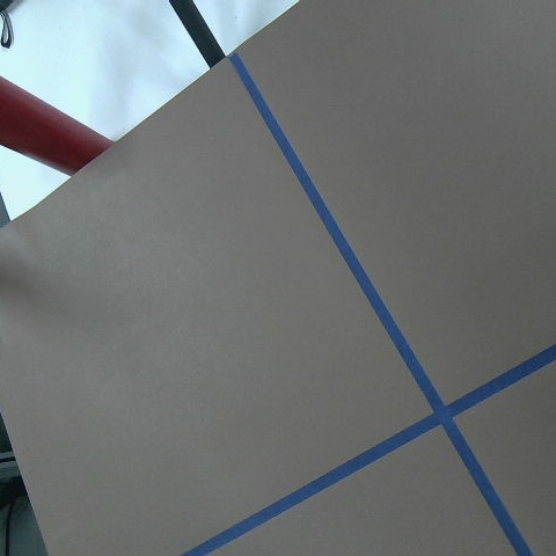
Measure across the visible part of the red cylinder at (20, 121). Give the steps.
Real size ≈ 5.8 cm
Opposite edges: (7, 146), (34, 97)
Size in pixels = √((34 - 7)² + (146 - 97)²) = 56 px
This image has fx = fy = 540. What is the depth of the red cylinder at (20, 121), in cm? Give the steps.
Distance from the camera = focal length · real size / size in pixels = 540 · 5.8 / 56 = 55.9 cm
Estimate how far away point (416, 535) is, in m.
0.415
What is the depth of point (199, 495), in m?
0.477
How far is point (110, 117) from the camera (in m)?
0.702
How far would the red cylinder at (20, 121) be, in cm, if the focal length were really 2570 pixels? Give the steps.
Distance from the camera = focal length · real size / size in pixels = 2570 · 5.8 / 56 = 266.2 cm
